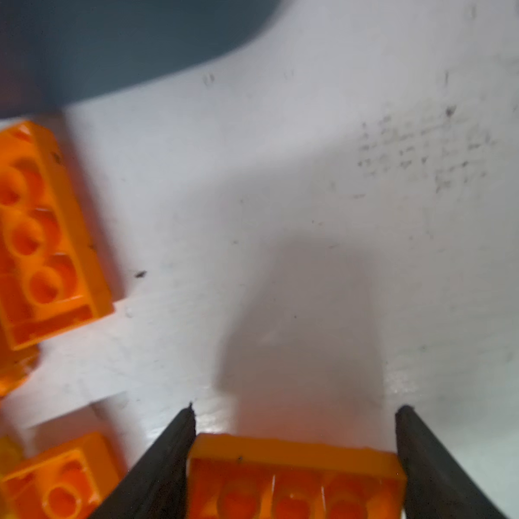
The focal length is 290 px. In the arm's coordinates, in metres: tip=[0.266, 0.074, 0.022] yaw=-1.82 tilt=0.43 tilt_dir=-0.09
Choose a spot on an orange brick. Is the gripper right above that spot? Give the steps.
Orange brick: at (8, 174)
Going straight down, the gripper lands at: (299, 400)
Offset right in the image ≈ -0.099 m
Offset up in the image ≈ 0.076 m
Image right, in the arm's axes = (cos(yaw), sin(yaw)) = (cos(-1.82), sin(-1.82)) = (-0.247, -0.969)
Image up, in the arm's axes = (-sin(yaw), cos(yaw)) = (0.969, -0.247)
Move = offset right · image right + offset up · image up = -0.099 · (-0.247, -0.969) + 0.076 · (0.969, -0.247) = (0.098, 0.077) m
Target = tip + move = (0.266, 0.074) + (0.098, 0.077) = (0.364, 0.151) m
Distance to move = √(0.098² + 0.077²) = 0.125 m
Lined up (within 0.02 m)? 0.125 ≥ 0.02, so no
